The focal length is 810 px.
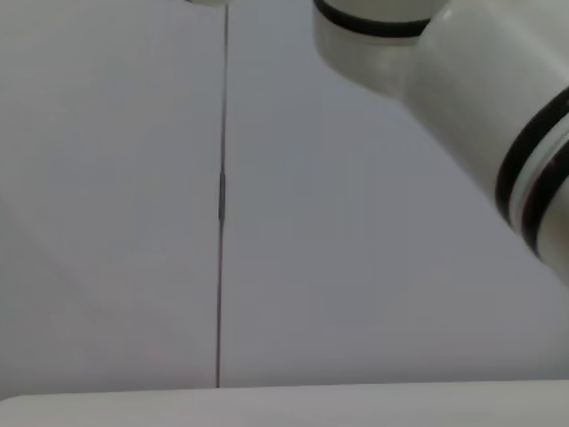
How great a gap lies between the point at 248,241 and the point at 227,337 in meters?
0.09

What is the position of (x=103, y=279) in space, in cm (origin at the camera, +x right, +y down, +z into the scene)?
(-15.7, 5.7, 70.8)

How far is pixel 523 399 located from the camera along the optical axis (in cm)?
75.2

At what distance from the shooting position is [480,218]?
0.78m

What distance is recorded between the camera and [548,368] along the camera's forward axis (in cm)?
81.7

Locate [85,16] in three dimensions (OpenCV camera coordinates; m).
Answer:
(-0.164, -0.163, 0.680)

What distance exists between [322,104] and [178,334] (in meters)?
0.24

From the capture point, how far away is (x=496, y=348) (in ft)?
2.63

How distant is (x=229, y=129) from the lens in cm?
71.8

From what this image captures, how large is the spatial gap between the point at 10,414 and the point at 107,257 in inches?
5.81

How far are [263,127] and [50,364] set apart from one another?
276mm

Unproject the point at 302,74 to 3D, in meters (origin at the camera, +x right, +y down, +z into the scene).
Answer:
(0.016, -0.124, 0.727)

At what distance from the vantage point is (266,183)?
0.73m

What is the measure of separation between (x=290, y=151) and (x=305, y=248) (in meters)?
0.09

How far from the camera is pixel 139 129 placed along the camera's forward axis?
2.297 ft

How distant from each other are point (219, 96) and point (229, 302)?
0.18 metres

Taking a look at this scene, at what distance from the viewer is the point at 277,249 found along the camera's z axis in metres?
0.74

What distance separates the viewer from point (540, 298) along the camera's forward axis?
0.81m
